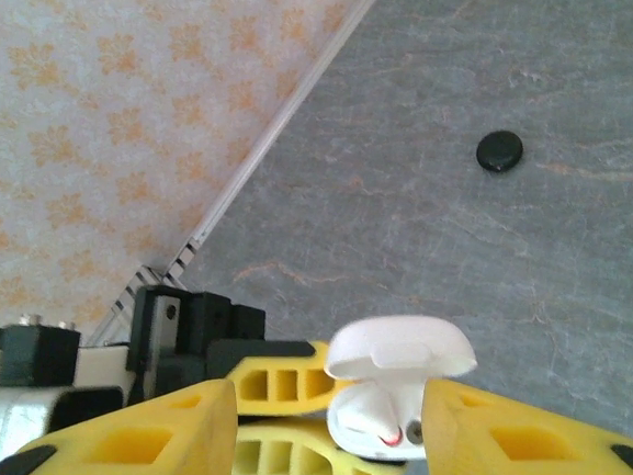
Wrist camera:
<question>Which of the two, the case @ x=384, y=422 or the small black round disc @ x=499, y=151, is further from the camera?</question>
<answer>the small black round disc</answer>
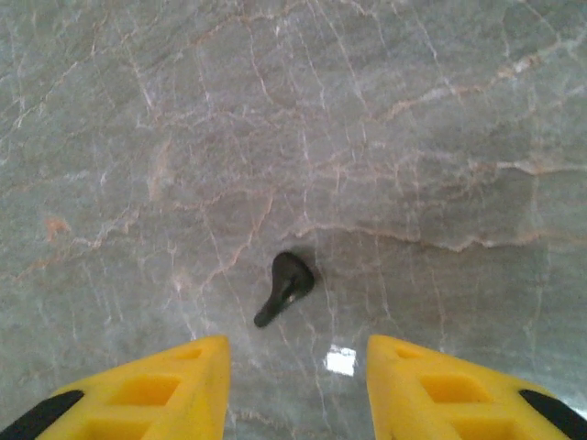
<question>Which of the two, the surface at x=104, y=403 or the grey marbled table @ x=413, y=137, is further from the camera?</question>
<answer>the grey marbled table @ x=413, y=137</answer>
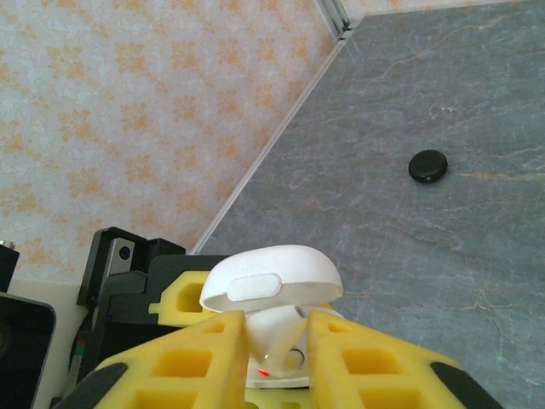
<question>Which of the two, the black round disc @ x=427, y=165 or the white earbud @ x=277, y=328, is further from the camera?</question>
<answer>the black round disc</answer>
